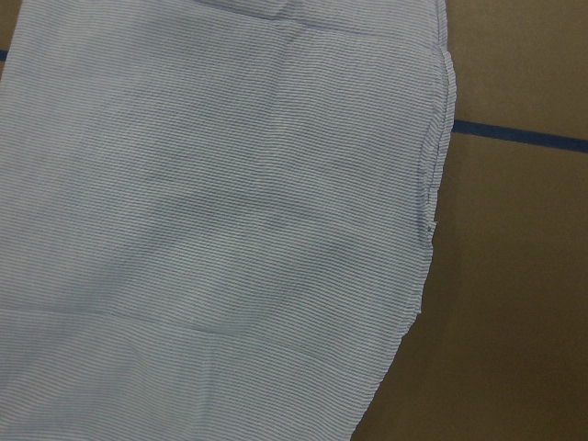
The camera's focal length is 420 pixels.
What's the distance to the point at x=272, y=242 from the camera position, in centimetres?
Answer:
roughly 31.5 centimetres
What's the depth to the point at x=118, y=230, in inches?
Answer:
roughly 12.9 inches
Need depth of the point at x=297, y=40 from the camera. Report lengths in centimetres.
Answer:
roughly 33.8 centimetres
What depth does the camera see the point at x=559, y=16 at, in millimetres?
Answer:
roughly 334 millimetres
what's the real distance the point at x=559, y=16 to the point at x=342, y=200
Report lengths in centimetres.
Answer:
roughly 22.8 centimetres
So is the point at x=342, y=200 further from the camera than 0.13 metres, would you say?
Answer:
yep
